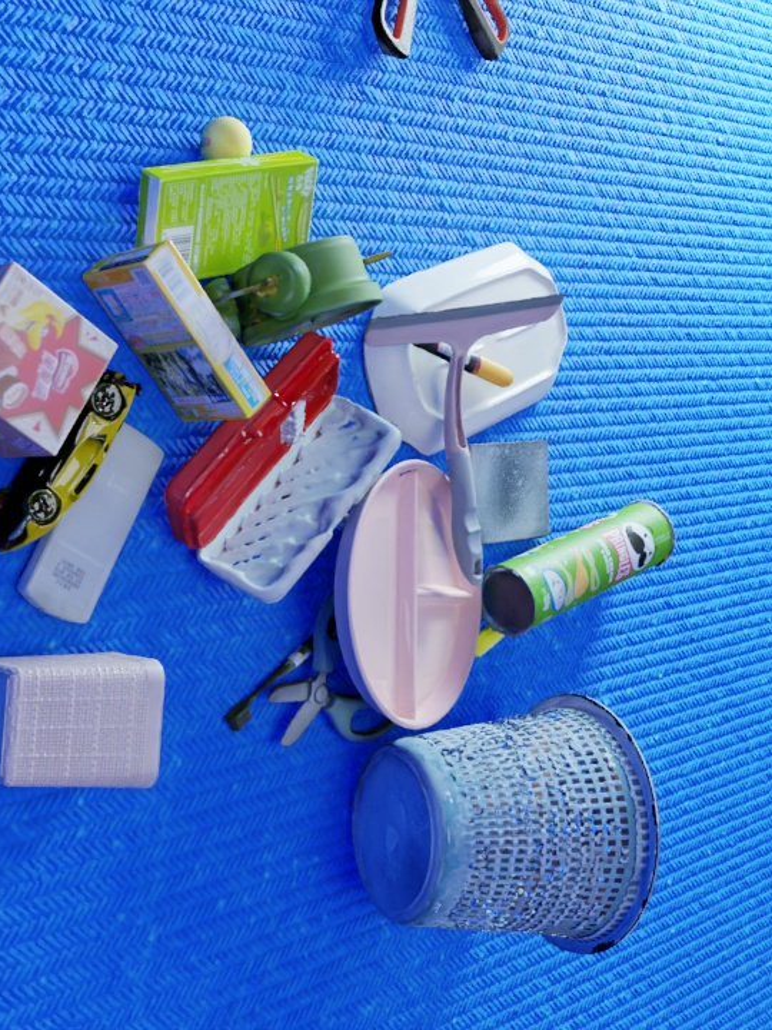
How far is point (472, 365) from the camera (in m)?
1.16
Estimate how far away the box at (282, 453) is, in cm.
102.8
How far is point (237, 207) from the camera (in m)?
1.00
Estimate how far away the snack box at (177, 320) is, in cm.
96.4
